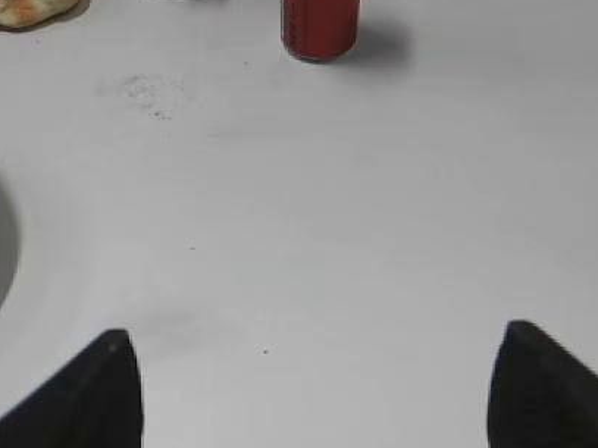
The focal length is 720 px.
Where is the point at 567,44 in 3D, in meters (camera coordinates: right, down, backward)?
(0.187, -0.125, -0.499)

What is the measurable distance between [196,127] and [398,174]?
137 mm

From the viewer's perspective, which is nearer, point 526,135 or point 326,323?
point 326,323

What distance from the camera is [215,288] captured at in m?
0.393

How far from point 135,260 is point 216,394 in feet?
0.316

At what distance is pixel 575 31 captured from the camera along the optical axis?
1.667 ft

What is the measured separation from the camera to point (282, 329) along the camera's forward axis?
375mm

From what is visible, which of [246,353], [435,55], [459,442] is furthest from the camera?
[435,55]

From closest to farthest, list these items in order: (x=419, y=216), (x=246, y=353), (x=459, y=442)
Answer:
(x=459, y=442), (x=246, y=353), (x=419, y=216)

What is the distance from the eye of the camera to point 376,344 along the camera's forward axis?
36.4 centimetres

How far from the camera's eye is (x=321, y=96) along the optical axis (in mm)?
484

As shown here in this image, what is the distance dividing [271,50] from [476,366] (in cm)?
27.7

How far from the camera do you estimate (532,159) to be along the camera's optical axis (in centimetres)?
43.4

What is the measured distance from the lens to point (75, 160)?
462 millimetres

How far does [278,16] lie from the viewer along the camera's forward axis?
54.4cm

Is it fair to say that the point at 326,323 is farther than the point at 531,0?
No

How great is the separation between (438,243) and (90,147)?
229mm

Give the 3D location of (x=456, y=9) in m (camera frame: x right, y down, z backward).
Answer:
(0.117, -0.159, -0.535)

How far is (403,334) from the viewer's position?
36.6 centimetres

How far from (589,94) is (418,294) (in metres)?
0.196

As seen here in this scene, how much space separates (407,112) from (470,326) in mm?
164

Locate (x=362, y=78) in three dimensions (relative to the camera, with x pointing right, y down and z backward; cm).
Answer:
(4.3, -9.9, -49.3)

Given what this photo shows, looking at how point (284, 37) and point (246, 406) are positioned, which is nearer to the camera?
point (246, 406)
